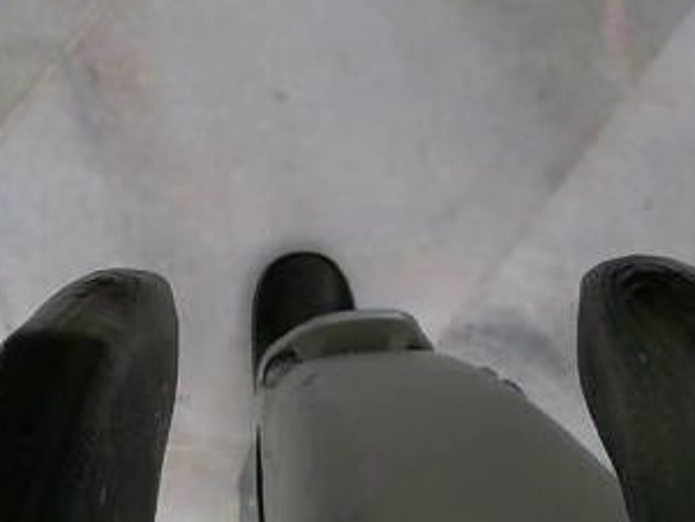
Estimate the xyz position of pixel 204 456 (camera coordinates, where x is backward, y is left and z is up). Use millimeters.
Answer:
(-643, 98, -133)

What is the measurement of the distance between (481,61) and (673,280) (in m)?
0.59

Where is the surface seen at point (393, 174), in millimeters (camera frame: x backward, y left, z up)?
(-654, -32, 61)

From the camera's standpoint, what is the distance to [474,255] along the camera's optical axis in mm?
656

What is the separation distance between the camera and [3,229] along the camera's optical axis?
63.6 centimetres

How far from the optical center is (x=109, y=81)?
640 mm

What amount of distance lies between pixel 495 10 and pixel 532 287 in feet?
0.65

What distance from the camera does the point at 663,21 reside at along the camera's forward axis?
26.46 inches

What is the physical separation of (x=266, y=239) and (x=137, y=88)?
5.42 inches

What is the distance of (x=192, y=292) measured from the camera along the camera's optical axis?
64.2cm

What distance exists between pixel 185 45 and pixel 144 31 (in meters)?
0.03

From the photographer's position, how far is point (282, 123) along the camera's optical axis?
649mm

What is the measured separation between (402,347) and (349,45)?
0.41 metres

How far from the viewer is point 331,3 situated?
653mm

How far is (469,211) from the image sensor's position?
657mm

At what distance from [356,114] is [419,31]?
7.4 centimetres

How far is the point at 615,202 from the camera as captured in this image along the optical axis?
66.4 centimetres

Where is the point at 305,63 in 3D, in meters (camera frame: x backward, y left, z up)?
(-0.650, 0.029, 0.138)
